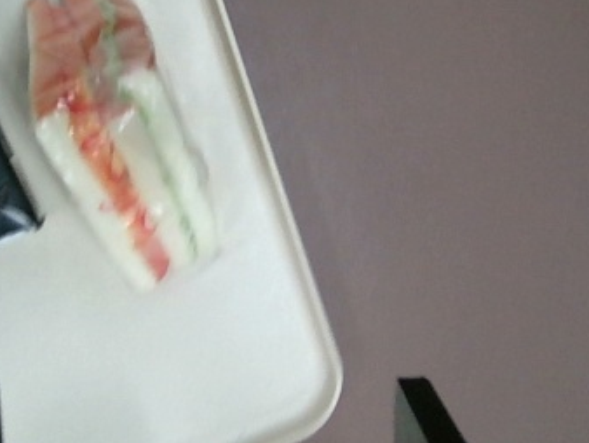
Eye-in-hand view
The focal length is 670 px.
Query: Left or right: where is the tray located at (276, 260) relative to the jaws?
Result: To line up with the tray located at (276, 260), the gripper must shift right.
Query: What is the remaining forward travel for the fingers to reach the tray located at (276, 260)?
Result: In the gripper's forward direction, the gap from the tips to the tray located at (276, 260) measures 8.1 in.
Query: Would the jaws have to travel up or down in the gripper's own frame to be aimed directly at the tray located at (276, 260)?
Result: For pointing at the tray located at (276, 260), the required vertical shift in gripper coordinates is down.
